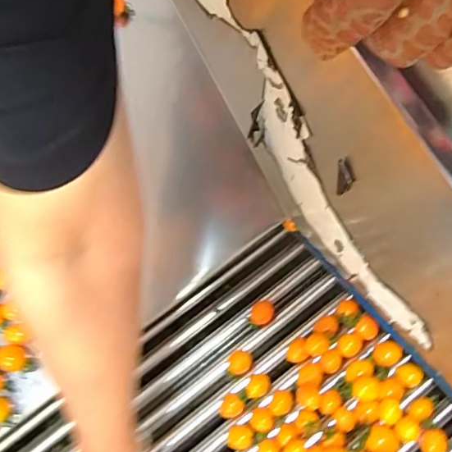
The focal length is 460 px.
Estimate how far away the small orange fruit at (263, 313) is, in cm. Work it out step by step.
Endpoints: (262, 300), (262, 327)
Real size ≈ 3.2 cm
Size in the image = 327 - 300 = 27 px
Distance from the camera = focal length * real size / size in the image = 460 * 3.2 / 27 = 54.5 cm
